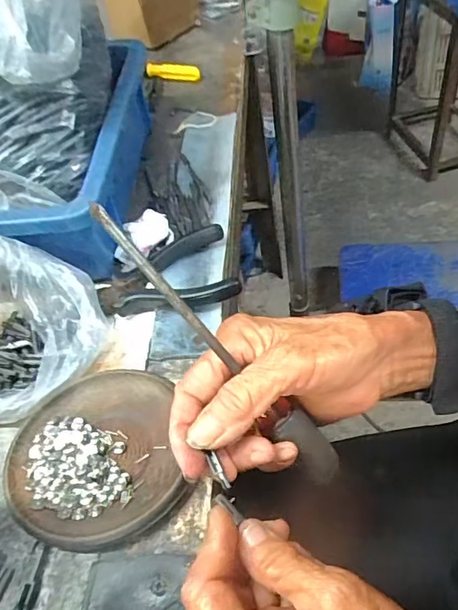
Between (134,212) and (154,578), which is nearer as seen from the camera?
(154,578)

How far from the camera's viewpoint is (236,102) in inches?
24.00

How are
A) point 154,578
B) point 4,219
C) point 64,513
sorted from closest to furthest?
point 154,578, point 64,513, point 4,219

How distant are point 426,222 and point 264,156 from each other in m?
0.594

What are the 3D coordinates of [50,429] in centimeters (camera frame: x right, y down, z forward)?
(-10.9, 8.2, 32.4)

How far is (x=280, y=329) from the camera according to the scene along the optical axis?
239 millimetres

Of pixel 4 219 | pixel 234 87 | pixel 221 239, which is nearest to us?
pixel 4 219

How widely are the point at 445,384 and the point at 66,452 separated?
0.229 meters

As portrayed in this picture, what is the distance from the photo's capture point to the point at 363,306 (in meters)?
0.302

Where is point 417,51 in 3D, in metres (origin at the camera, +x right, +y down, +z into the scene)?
(0.706, -0.904, 1.863)

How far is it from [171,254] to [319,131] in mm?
1482

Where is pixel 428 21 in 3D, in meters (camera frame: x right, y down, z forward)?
(0.707, -0.957, 1.772)

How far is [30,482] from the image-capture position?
11.75 inches

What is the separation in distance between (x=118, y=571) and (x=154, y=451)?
7.3cm

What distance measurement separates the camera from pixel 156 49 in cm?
75.2

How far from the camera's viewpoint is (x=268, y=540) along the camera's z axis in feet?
0.662

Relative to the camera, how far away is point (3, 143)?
1.405 feet

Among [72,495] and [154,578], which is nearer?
[154,578]

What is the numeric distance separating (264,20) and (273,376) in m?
0.626

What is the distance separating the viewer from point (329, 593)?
0.168 m

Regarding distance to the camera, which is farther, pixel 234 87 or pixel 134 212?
pixel 234 87

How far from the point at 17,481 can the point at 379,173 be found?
5.001 ft

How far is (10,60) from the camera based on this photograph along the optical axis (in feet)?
1.256
